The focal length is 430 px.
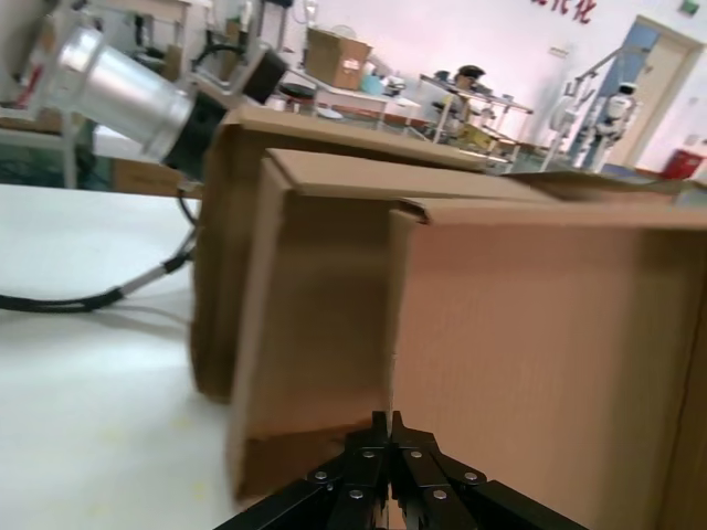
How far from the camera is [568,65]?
5588mm

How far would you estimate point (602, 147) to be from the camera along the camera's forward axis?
5.528 meters

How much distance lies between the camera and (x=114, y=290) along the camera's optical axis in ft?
1.446

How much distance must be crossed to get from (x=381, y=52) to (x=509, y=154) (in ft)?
5.935

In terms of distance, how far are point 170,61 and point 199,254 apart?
2.726 metres

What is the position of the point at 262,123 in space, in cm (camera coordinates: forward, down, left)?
(27.2, -9.1, 5.9)

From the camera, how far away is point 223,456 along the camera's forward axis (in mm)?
335

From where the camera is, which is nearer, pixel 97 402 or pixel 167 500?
pixel 167 500

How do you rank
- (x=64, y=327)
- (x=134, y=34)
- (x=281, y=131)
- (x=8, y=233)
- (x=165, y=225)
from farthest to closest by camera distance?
(x=134, y=34), (x=165, y=225), (x=8, y=233), (x=64, y=327), (x=281, y=131)

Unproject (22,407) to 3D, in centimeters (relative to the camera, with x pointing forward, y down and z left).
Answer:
(32.3, 10.6, 25.2)

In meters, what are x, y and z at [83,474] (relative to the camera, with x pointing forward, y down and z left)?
(0.295, 0.143, 0.188)

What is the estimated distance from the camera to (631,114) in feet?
17.159

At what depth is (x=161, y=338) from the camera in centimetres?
43.0

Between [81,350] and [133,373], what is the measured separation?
0.054 m

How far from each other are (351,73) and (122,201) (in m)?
2.274

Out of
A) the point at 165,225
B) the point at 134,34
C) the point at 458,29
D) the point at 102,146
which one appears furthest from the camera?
the point at 458,29

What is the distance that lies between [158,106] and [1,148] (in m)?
2.461

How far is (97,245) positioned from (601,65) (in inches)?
267.16

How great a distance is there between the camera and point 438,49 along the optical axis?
491.4 cm

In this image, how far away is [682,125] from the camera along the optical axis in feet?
21.856

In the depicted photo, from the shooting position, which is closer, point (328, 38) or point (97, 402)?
point (97, 402)

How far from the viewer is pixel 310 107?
9.948 ft

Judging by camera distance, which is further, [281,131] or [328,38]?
[328,38]
